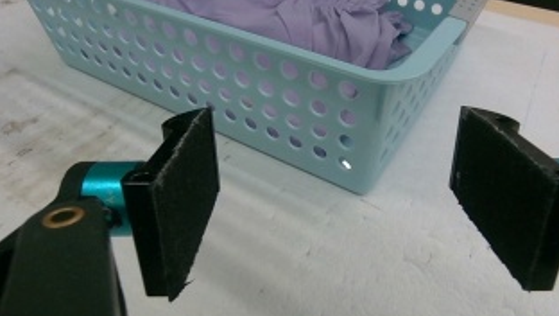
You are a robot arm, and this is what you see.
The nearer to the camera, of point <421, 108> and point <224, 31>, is point <224, 31>.
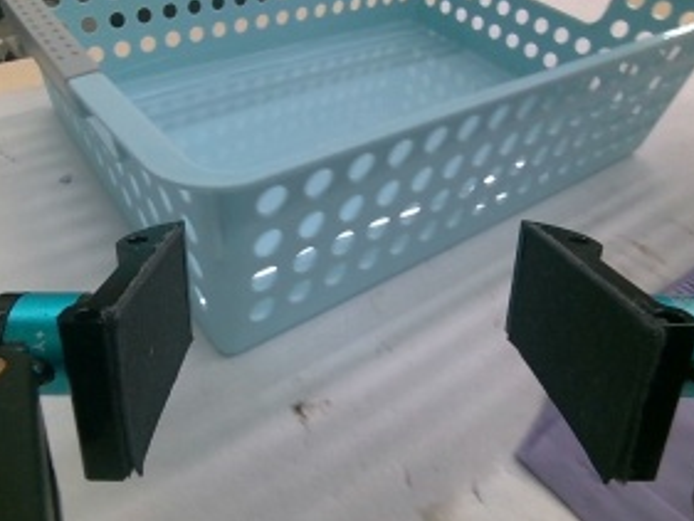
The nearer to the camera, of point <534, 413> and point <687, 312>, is point <687, 312>.
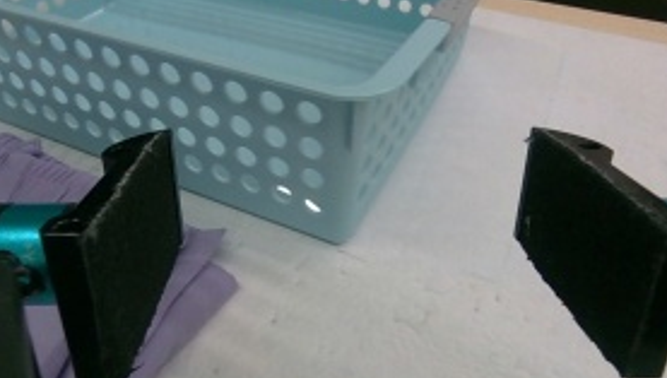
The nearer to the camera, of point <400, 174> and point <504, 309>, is point <504, 309>.
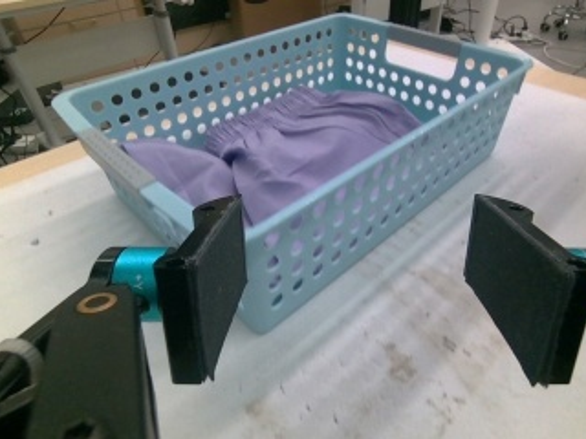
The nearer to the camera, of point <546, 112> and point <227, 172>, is point <227, 172>.
